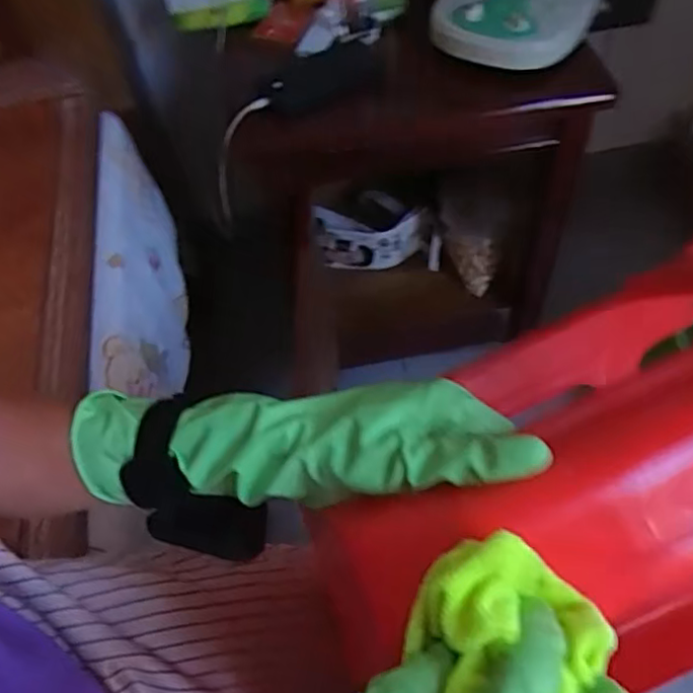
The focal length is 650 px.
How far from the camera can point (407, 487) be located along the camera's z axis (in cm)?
29.6

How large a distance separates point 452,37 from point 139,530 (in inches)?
26.29

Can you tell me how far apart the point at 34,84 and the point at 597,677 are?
96.5cm

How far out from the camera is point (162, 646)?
1.462 feet

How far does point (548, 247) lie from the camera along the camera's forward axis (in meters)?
1.071

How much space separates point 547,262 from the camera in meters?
1.101

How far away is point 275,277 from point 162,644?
0.674 m

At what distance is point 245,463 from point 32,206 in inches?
28.98

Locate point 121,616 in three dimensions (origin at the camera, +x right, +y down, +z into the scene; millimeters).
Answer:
(-154, 184, 446)

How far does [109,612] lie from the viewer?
0.443 metres

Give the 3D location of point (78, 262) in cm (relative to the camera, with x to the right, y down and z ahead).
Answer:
(-30.7, -9.6, 75.1)

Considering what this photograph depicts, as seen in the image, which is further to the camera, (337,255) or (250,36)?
(337,255)

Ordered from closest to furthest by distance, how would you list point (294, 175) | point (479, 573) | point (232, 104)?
point (479, 573), point (294, 175), point (232, 104)

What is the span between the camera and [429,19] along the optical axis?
80.1cm

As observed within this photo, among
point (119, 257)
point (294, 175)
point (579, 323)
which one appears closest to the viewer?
point (579, 323)

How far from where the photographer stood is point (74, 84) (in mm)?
910

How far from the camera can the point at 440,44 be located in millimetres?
816

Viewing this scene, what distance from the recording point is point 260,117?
80.5 cm

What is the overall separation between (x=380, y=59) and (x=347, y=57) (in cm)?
4.8

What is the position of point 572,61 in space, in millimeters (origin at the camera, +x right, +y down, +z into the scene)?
(281, -354, 798)

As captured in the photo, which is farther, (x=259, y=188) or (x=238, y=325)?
(x=238, y=325)

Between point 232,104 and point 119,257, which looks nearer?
point 119,257

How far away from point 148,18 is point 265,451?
0.933m
